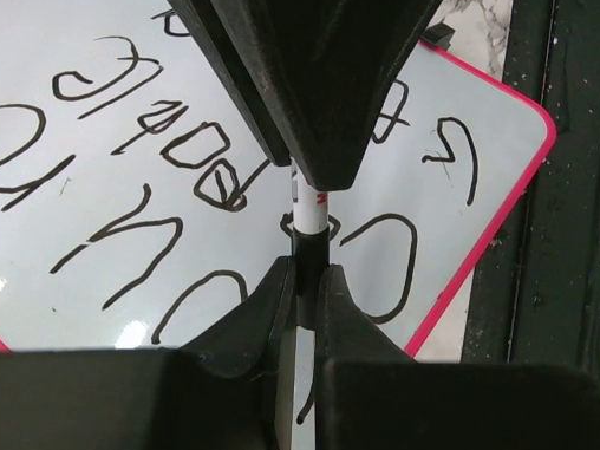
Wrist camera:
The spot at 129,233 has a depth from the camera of 22.3 centimeters.
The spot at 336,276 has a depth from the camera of 13.0 centimeters.
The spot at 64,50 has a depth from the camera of 28.4 centimeters.
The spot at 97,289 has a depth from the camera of 20.8 centimeters.
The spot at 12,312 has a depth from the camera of 20.1 centimeters.
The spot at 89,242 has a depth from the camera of 22.0 centimeters.
